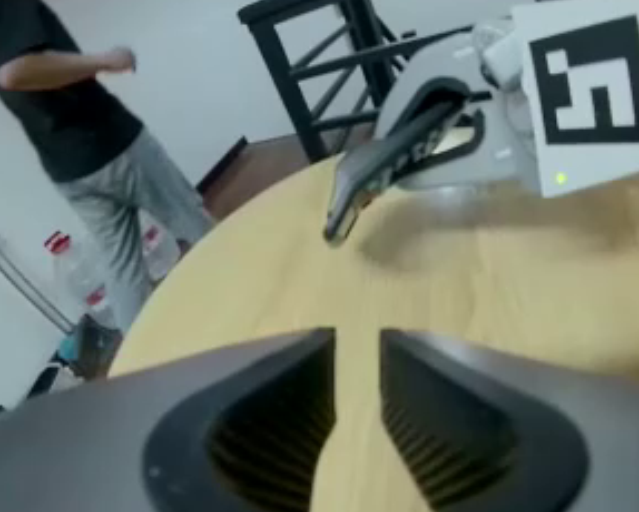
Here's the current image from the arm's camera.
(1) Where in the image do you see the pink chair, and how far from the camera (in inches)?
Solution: I can't answer that: there isn't a pink chair in the photo.
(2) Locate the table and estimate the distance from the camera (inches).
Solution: 568,279, 8.4 inches
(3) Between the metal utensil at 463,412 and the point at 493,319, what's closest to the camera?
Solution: There isn't a metal utensil in this view.
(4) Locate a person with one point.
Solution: 65,125
